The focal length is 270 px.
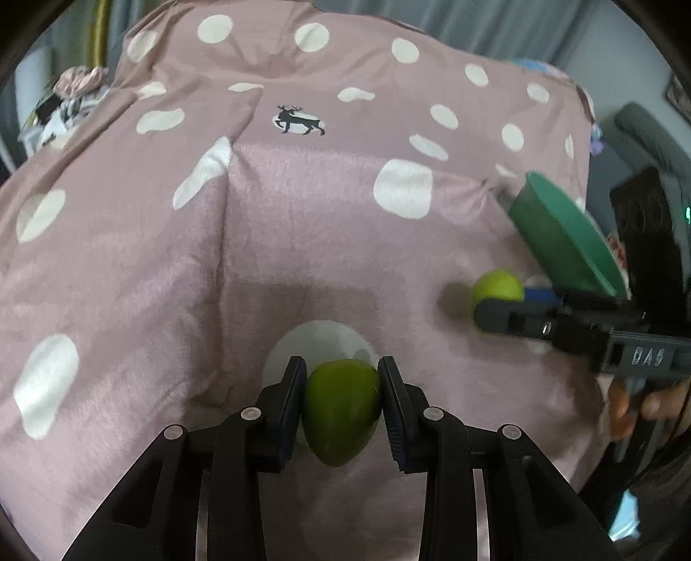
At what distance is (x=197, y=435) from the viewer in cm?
6.7

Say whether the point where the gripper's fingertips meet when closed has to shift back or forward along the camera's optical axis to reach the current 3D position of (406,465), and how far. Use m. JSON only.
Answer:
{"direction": "back", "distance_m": 0.065}

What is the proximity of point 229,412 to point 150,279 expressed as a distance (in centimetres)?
8.1

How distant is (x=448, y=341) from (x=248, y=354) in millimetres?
128

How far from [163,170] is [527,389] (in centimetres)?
36.3

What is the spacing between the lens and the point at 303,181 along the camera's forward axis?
0.204 m

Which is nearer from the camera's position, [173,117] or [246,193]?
[246,193]

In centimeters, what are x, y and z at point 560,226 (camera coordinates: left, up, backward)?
(-19.8, 6.2, -17.7)

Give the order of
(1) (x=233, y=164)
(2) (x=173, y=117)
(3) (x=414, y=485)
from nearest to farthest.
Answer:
(3) (x=414, y=485)
(1) (x=233, y=164)
(2) (x=173, y=117)

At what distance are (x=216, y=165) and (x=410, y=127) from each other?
34.7 cm

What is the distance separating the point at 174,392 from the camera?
8.3 cm

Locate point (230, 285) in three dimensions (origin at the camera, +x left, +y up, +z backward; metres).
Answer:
(0.064, 0.005, -0.142)

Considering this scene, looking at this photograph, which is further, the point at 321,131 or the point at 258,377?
the point at 321,131

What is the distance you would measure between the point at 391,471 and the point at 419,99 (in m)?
0.607

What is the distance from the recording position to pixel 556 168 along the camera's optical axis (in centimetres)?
46.2

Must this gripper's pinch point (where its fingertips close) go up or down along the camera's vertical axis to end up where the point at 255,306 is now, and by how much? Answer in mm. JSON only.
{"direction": "up", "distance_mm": 28}

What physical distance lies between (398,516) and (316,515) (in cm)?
4.3

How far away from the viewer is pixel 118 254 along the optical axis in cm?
13.3

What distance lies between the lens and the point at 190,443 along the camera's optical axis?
6.3 centimetres

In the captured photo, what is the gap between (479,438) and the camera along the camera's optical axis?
0.068 meters

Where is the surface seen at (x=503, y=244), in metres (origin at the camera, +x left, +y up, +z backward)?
(-0.158, 0.050, -0.225)

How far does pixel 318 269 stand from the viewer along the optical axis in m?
0.175

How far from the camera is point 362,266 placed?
187 mm

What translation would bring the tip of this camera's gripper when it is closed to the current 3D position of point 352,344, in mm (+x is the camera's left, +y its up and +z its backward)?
(-5, 6, -22)

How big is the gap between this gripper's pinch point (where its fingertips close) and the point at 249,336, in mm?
52

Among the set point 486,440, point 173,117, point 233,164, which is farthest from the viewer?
point 173,117

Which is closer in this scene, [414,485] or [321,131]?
[414,485]
